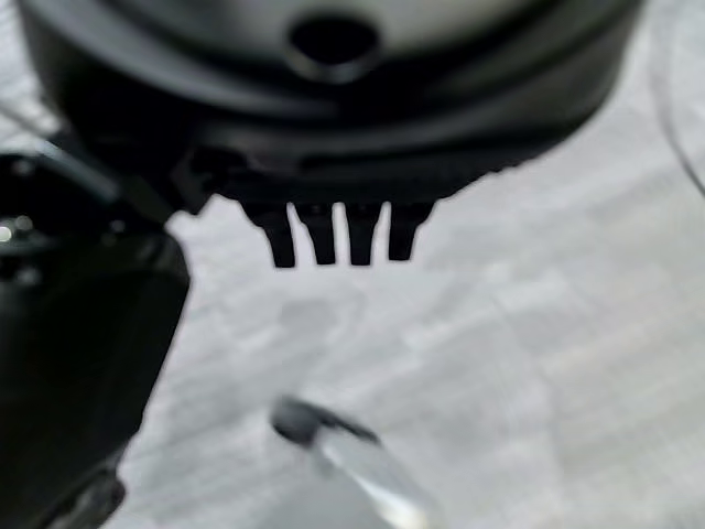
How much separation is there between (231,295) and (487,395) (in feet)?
1.653

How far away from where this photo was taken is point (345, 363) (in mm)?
602

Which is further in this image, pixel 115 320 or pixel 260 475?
pixel 260 475

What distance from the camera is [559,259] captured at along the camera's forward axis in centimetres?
60.7

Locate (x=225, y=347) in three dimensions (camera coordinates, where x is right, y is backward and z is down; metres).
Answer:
(-0.240, -0.634, 0.137)

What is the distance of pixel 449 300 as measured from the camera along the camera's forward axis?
0.613 metres

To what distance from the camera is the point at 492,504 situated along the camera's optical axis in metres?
0.516

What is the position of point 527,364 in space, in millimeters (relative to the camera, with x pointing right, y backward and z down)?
(299, -565, 150)

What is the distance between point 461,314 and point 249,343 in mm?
397

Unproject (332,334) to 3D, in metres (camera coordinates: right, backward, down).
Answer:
(-0.035, -0.618, 0.109)

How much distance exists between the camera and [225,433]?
1.935 feet

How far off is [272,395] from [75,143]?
599 mm

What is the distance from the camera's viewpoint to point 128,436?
0.232 feet

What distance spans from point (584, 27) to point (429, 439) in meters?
0.598

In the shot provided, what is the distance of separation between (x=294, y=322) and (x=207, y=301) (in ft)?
0.613

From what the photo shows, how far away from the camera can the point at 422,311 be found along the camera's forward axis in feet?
2.014

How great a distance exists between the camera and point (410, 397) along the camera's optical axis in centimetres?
57.4

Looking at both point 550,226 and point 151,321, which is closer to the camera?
point 151,321

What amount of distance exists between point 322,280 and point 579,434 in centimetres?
49.9

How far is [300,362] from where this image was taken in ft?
2.000

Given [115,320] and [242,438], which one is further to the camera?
[242,438]
